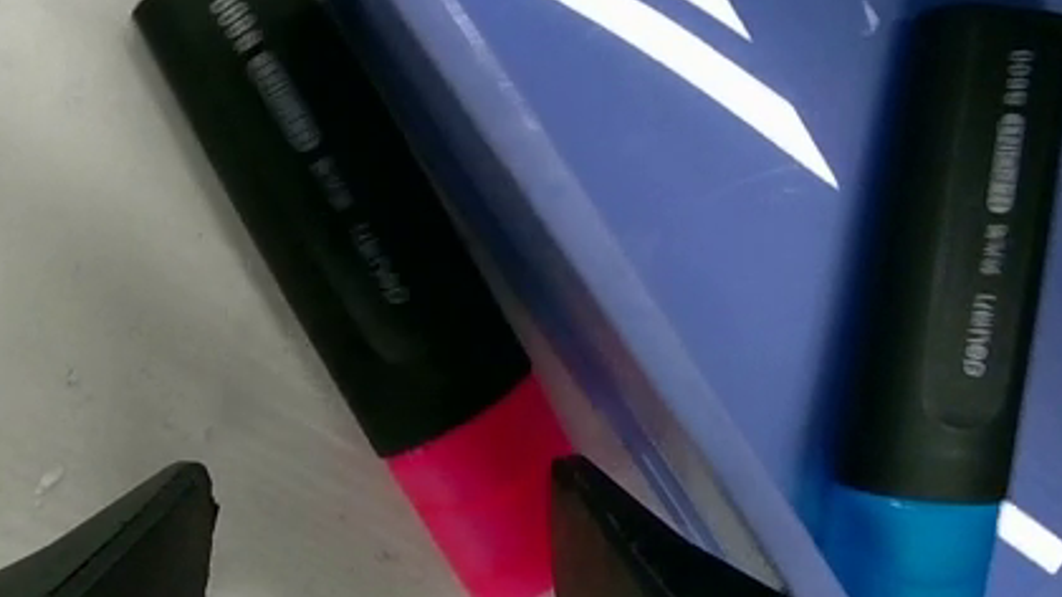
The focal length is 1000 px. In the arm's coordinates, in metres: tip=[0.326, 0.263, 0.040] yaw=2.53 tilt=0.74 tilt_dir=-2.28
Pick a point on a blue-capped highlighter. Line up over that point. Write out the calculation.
Blue-capped highlighter: pixel (941, 363)
Where the gripper would land: (378, 478)
Offset right in the image ≈ 0.084 m
Offset up in the image ≈ 0.016 m
Image right, in the arm's axes = (cos(yaw), sin(yaw)) = (cos(2.53), sin(2.53)) = (-0.819, 0.574)
Image up, in the arm's axes = (-sin(yaw), cos(yaw)) = (-0.574, -0.819)
Move = offset right × image right + offset up × image up = 0.084 × (-0.819, 0.574) + 0.016 × (-0.574, -0.819) = (-0.078, 0.035) m
New position = tip + move = (0.326, 0.263) + (-0.078, 0.035) = (0.248, 0.298) m
Distance to move = √((-0.078)² + 0.035²) = 0.085 m
Already lined up (within 0.02 m)? 0.085 ≥ 0.02, so no
